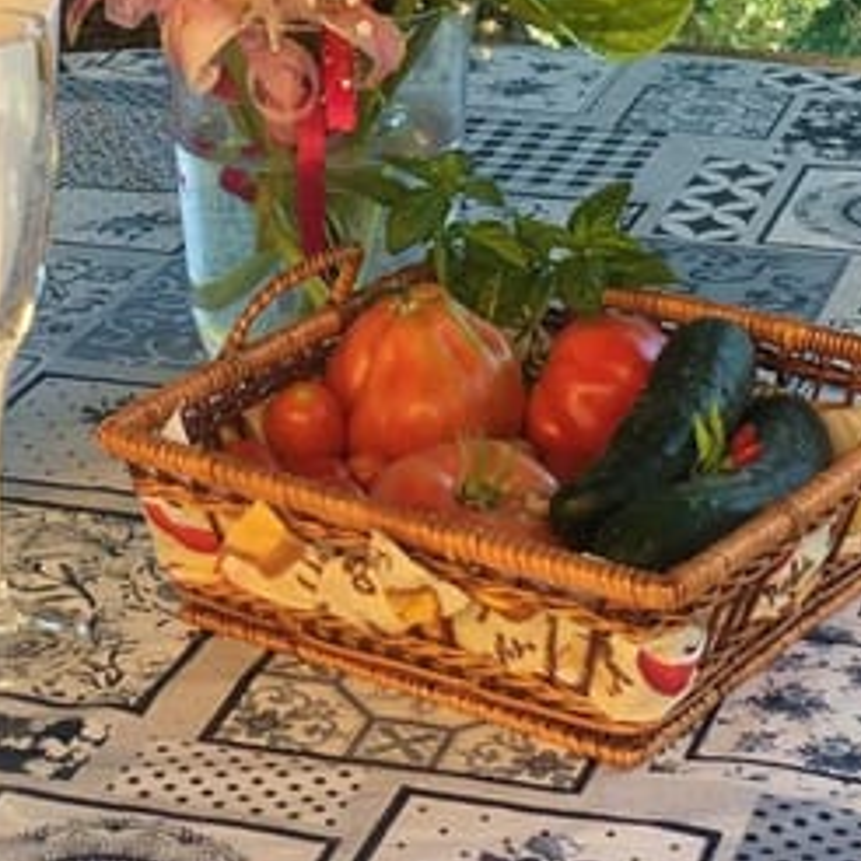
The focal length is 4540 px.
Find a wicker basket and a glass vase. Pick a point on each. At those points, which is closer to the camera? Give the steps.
Wicker basket: pixel (509, 579), depth ≈ 152.3 cm
Glass vase: pixel (267, 180), depth ≈ 182.8 cm
Compare the depths: 152.3 < 182.8
Closer: wicker basket
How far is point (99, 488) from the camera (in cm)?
179.8
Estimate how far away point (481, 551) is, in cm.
151.8
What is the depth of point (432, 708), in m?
1.590
